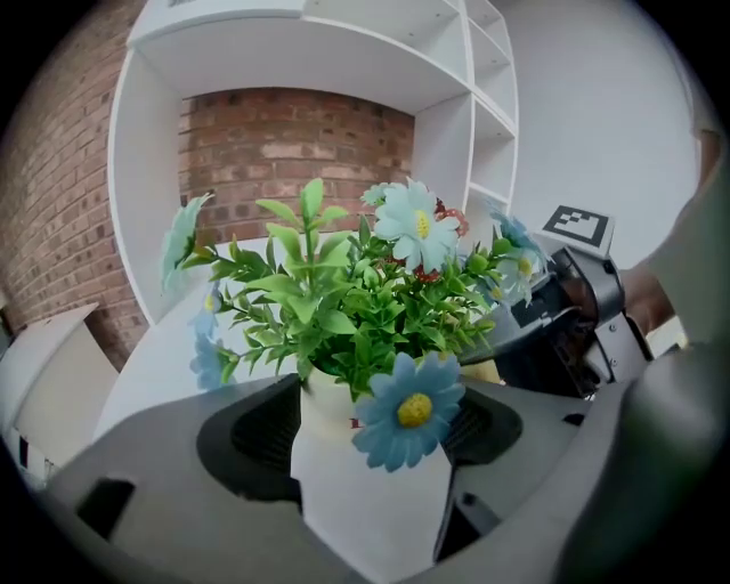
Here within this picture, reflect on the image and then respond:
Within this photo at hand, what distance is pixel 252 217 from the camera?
448 millimetres

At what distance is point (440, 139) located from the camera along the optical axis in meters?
0.373

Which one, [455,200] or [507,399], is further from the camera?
[455,200]

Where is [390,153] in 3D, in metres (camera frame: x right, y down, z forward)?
(0.093, -0.506, 0.530)

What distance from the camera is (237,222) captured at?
434mm

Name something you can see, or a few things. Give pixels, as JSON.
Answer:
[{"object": "white flower pot", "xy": [324, 399]}]

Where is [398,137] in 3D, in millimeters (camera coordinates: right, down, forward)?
(124, -573, 509)

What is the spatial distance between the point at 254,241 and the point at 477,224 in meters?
0.785

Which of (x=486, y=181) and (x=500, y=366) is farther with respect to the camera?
(x=486, y=181)

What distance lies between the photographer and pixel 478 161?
506 millimetres

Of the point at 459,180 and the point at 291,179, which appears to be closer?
the point at 459,180

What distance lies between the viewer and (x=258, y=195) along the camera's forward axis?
1.405 feet

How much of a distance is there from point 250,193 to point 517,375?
0.666m

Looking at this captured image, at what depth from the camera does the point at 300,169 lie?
44.5 centimetres

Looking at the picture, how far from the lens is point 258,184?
0.413m

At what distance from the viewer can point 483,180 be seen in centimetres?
51.9

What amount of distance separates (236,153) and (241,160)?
0.026m

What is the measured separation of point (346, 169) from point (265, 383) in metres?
0.623
